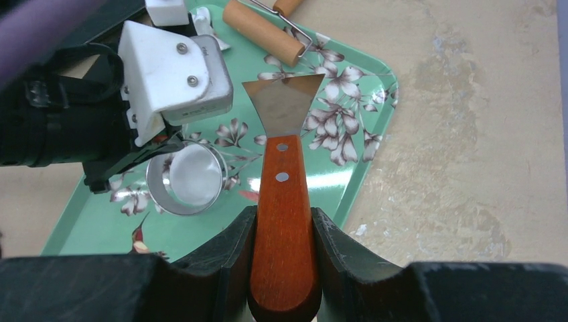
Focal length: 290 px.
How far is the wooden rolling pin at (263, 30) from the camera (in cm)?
33.5
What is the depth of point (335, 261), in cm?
7.9
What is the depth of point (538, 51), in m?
0.37
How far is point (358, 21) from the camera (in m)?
0.38
